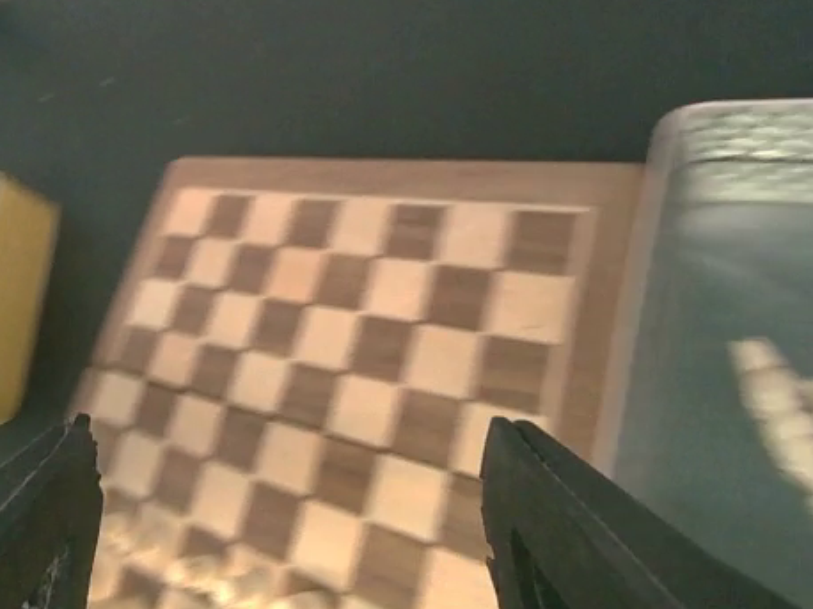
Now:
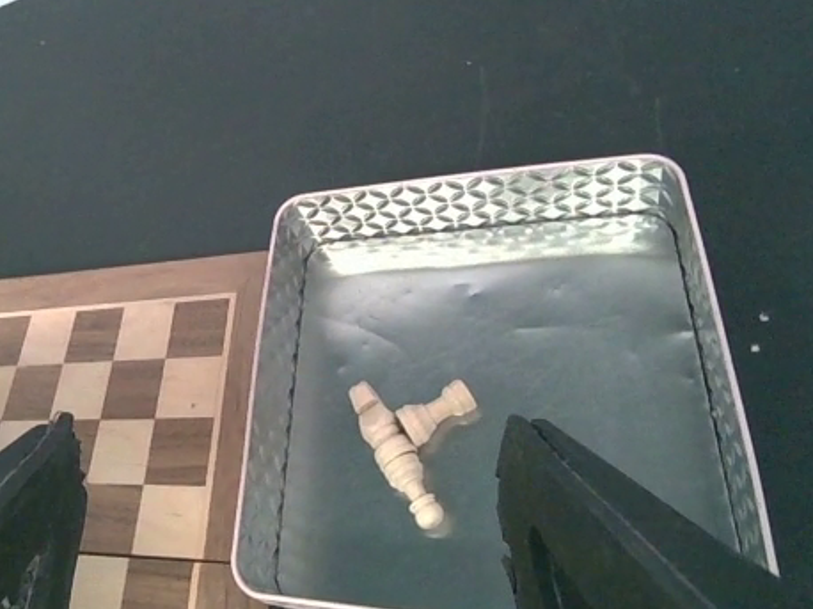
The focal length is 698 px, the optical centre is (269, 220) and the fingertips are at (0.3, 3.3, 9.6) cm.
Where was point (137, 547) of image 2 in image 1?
[463, 464]
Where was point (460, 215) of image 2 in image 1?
out of view
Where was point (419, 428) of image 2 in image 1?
out of view
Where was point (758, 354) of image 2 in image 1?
out of view
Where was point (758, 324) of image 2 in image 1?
out of view
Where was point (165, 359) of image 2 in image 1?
[496, 270]
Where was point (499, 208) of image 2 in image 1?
out of view
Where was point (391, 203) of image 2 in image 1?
out of view
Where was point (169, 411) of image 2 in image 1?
[501, 328]
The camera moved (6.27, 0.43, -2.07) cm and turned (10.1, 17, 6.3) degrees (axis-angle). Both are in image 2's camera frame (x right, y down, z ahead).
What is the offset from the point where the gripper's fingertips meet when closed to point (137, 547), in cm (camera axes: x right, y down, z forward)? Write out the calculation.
Match in image 1: (463, 464)
Lens distortion: small
Without the rotation = (463, 464) rotated by (-10.1, -17, -6.3) degrees = (291, 586)
Disparity in x = 291 - 137 = 154 px
Pixels from centre = 291 - 269 = 22 px
Depth = (focal length * move right - pixels from centre * move ahead) / disparity = (698 * 6.27 - 22 * (-2.07)) / 154 = (4376.46 - (-45.54)) / 154 = 4422 / 154 = 28.7 cm
Right of the camera = (x - centre x) * depth / focal length = (137 - 269) * 28.7 / 698 = -5.4 cm
Down from the camera = (y - centre y) * depth / focal length = (547 - 220) * 28.7 / 698 = 13.4 cm
From the fingertips = (right, down, depth) - fingertips = (-5.4, 13.4, 28.7) - (0.3, 3.3, 9.6) = (-5.7, 10.1, 19.1) cm
Between the fingers? no
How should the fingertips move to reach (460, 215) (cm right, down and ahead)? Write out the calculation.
Match in image 1: out of view, so can't triangulate
Depth by eye ~ 32.6 cm
Right of the camera = (x - centre x) * depth / focal length = (460 - 269) * 32.6 / 698 = 8.9 cm
Down from the camera = (y - centre y) * depth / focal length = (215 - 220) * 32.6 / 698 = -0.2 cm
From the fingertips = (right, down, depth) - fingertips = (8.9, -0.2, 32.6) - (0.3, 3.3, 9.6) = (8.6, -3.5, 23.0) cm
Between the fingers? no
